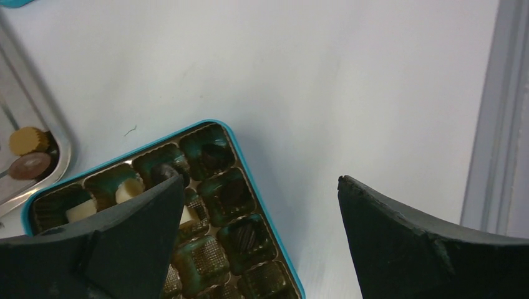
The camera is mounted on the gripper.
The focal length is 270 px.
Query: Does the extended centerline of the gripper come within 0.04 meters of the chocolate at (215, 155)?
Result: no
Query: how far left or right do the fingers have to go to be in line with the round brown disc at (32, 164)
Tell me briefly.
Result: Should be 0.224 meters left.
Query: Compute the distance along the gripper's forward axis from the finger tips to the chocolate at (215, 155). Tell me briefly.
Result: About 0.077 meters.
